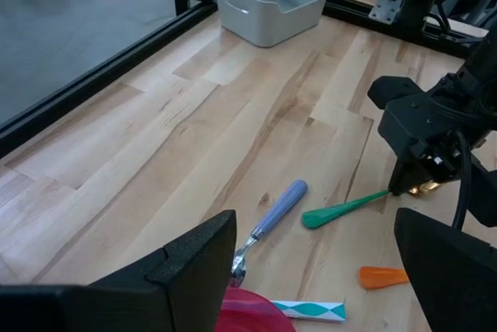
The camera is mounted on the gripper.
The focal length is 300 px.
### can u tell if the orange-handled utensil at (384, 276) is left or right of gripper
right

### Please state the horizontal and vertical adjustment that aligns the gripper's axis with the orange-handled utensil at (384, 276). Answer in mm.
81 mm to the right, 140 mm down

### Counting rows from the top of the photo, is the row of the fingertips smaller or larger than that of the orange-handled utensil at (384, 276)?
smaller

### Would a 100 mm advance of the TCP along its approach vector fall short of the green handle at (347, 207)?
yes

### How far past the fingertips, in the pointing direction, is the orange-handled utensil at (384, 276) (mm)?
about 139 mm

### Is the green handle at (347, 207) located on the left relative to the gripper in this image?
no

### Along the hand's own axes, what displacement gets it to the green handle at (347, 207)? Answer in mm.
53 mm to the right, 97 mm down, 199 mm forward

